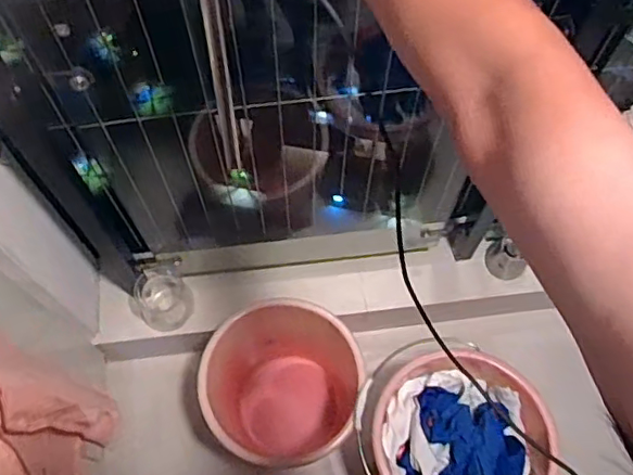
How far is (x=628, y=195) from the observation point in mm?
296

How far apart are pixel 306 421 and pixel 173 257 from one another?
21.60 inches

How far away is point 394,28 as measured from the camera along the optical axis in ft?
1.354

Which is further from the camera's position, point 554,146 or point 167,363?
point 167,363

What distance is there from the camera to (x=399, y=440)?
1260mm

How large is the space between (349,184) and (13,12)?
83.4 centimetres

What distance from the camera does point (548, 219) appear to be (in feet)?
1.020

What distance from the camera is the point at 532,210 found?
32.2cm

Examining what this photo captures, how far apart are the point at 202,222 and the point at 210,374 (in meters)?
0.376

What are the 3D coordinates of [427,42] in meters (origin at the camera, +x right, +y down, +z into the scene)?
(0.070, -0.123, 0.387)

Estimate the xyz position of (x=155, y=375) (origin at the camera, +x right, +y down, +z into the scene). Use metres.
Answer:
(-0.413, 0.355, 1.550)

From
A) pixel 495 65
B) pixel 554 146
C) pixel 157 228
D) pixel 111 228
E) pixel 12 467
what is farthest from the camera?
pixel 157 228

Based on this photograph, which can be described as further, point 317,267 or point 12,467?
point 317,267

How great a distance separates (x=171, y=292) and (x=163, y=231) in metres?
0.156

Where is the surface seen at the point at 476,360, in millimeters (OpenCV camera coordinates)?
(346, 268, 1333)

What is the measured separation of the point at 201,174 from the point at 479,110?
3.545 ft

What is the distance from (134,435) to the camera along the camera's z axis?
1.506 meters

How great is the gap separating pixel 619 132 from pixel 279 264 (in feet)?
4.117

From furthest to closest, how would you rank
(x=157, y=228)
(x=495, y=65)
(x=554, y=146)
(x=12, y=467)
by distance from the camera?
(x=157, y=228)
(x=12, y=467)
(x=495, y=65)
(x=554, y=146)

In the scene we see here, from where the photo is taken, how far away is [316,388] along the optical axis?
1586 millimetres

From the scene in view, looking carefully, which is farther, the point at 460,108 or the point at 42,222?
the point at 42,222

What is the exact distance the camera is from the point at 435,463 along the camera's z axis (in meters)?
1.241

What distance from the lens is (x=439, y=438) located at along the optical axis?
1.251m
